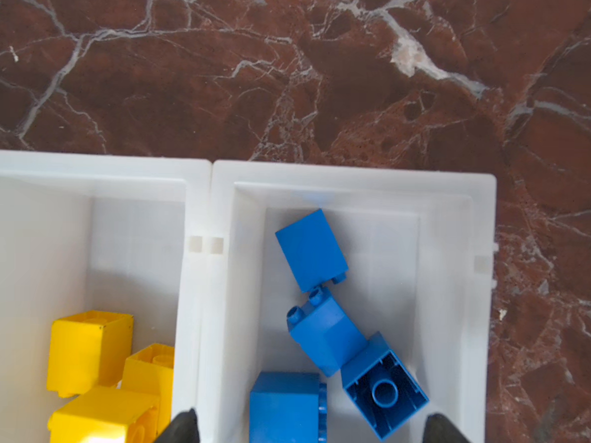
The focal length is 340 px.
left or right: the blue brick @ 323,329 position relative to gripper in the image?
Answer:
right
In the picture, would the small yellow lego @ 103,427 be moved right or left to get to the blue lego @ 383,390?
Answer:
right
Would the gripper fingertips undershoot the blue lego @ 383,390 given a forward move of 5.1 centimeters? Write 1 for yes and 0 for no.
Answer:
1
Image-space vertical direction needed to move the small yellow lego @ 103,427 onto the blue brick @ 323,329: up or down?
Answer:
up
